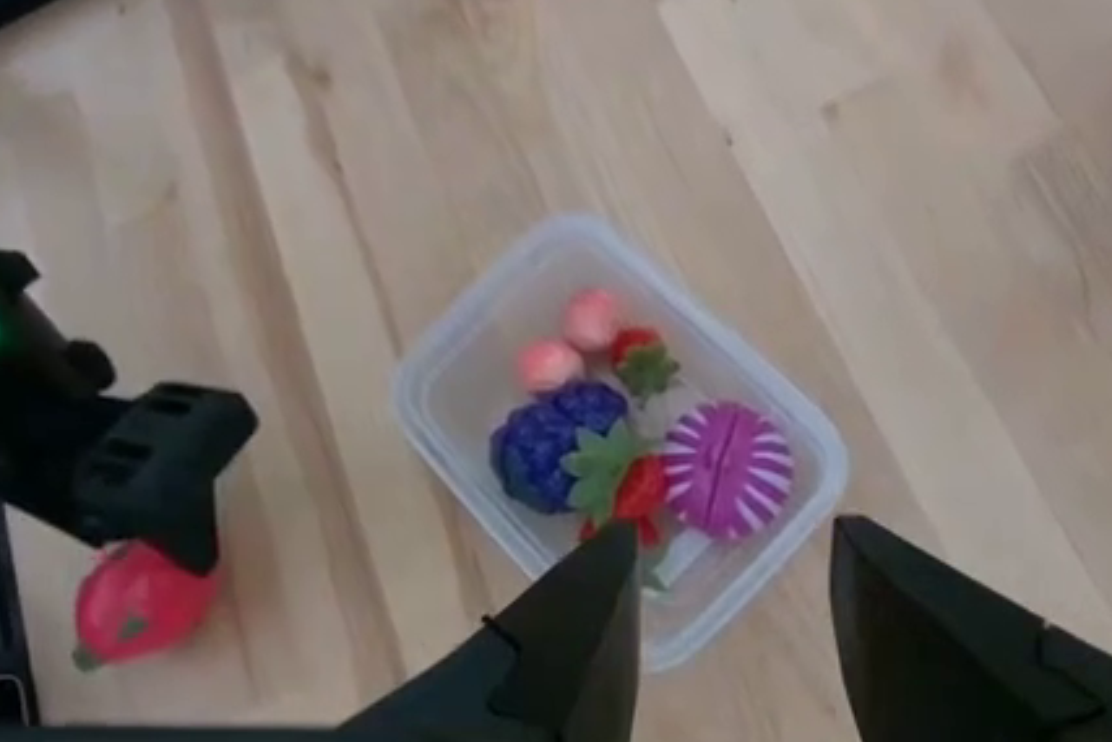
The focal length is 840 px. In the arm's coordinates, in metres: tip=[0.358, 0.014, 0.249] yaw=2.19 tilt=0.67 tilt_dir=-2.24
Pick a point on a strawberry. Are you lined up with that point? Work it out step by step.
Strawberry: at (644, 365)
Where the gripper would land if lowered vertically: (812, 619)
Offset right in the picture ≈ -0.067 m
Offset up in the picture ≈ 0.109 m
Picture right, in the arm's axes = (cos(yaw), sin(yaw)) = (cos(2.19), sin(2.19)) = (-0.580, 0.814)
Picture up, in the arm's axes = (-sin(yaw), cos(yaw)) = (-0.814, -0.580)
Move = offset right × picture right + offset up × picture up = -0.067 × (-0.580, 0.814) + 0.109 × (-0.814, -0.580) = (-0.050, -0.118) m
New position = tip + move = (0.358, 0.014) + (-0.050, -0.118) = (0.308, -0.104) m
Length of the move = √((-0.050)² + (-0.118)²) = 0.128 m
Lined up (within 0.02 m)? 0.128 ≥ 0.02, so no
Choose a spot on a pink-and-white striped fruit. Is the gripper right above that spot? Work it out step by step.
Pink-and-white striped fruit: at (727, 454)
Where the gripper would land if lowered vertically: (812, 619)
Offset right in the picture ≈ -0.027 m
Offset up in the picture ≈ 0.061 m
Picture right, in the arm's axes = (cos(yaw), sin(yaw)) = (cos(2.19), sin(2.19)) = (-0.580, 0.814)
Picture up, in the arm's axes = (-sin(yaw), cos(yaw)) = (-0.814, -0.580)
Move = offset right × picture right + offset up × picture up = -0.027 × (-0.580, 0.814) + 0.061 × (-0.814, -0.580) = (-0.034, -0.057) m
New position = tip + move = (0.358, 0.014) + (-0.034, -0.057) = (0.324, -0.043) m
Length of the move = √((-0.034)² + (-0.057)²) = 0.066 m
Lined up (within 0.02 m)? 0.066 ≥ 0.02, so no
